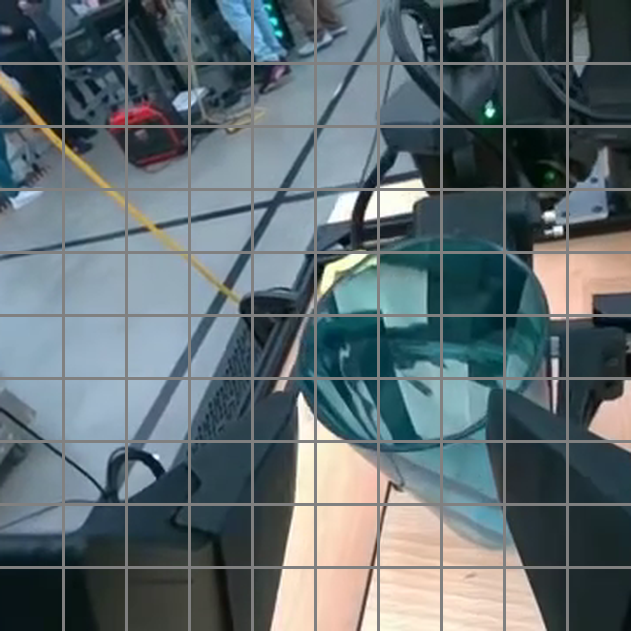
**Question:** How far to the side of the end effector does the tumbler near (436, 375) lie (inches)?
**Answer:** right 1.2 inches

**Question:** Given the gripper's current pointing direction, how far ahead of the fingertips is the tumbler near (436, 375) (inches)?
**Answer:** roughly 5.3 inches

